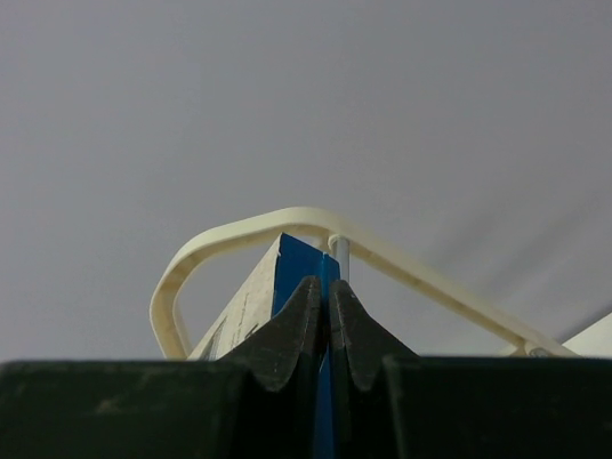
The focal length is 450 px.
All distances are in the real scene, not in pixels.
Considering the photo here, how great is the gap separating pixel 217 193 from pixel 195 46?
0.127m

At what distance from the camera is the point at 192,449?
3.1 cm

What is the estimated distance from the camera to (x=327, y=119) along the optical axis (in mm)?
356

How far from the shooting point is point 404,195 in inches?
15.58

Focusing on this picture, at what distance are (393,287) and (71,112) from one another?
33.5 centimetres

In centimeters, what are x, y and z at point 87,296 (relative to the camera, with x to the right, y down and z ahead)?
(-23.6, 7.2, 49.5)

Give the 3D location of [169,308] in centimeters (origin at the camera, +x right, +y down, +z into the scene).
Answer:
(-8.9, 5.2, 29.8)

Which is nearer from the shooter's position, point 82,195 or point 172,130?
point 172,130

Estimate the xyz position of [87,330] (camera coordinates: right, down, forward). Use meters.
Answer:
(-0.253, 0.117, 0.531)

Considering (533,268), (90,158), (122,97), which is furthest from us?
(533,268)

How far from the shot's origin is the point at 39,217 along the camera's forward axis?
433mm

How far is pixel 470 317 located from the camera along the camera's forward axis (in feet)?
0.921

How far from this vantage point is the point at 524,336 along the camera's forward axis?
0.955ft

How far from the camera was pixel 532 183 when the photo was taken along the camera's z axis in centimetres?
37.9

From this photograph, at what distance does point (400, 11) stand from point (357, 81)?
0.056 m

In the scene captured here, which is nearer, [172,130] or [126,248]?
[172,130]

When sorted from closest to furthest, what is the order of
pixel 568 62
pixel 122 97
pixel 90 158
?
pixel 568 62 → pixel 122 97 → pixel 90 158

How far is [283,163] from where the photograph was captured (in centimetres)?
38.3

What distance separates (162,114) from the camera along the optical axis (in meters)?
0.364

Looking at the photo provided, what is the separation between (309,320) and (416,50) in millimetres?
273

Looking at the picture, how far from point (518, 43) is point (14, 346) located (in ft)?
2.041

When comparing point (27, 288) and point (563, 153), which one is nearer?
point (563, 153)

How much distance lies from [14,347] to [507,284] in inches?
22.59
